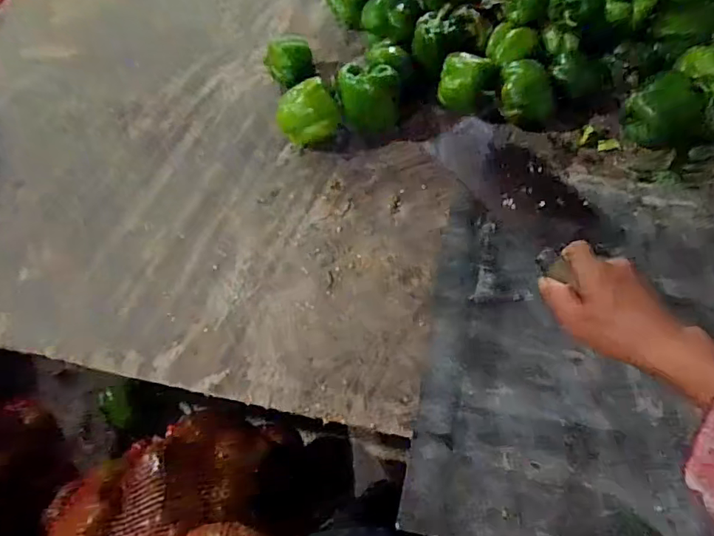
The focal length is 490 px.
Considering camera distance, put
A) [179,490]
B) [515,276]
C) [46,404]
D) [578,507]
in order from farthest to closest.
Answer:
[46,404] → [179,490] → [515,276] → [578,507]

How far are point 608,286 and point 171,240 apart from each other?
0.46 metres

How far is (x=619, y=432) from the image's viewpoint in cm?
39.4

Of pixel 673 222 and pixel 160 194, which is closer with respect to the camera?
pixel 673 222

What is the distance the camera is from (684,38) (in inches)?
19.81

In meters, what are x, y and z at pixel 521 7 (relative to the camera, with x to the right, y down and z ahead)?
(0.191, -0.298, 0.553)

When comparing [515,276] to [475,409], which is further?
[515,276]

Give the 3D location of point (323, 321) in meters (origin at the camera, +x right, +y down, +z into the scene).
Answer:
(-0.031, 0.055, 0.504)

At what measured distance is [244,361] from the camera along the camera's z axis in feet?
1.64

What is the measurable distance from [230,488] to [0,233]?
1.317 ft

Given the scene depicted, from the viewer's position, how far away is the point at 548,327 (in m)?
0.44

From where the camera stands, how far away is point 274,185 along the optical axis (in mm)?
585

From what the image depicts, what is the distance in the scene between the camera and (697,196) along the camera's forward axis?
1.598 ft

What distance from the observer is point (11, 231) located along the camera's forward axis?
62.4 cm

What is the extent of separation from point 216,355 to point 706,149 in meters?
0.57

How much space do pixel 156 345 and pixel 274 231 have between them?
0.556ft

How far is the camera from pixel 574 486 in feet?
1.25

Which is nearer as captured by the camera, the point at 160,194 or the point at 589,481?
the point at 589,481

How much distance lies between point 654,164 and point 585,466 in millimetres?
336

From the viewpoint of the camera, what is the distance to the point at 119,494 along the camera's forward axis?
0.58 m

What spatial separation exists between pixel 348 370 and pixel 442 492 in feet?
0.47

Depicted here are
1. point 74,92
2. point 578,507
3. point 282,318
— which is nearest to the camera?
point 578,507

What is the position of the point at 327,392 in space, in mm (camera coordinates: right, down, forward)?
(-26, 120, 473)
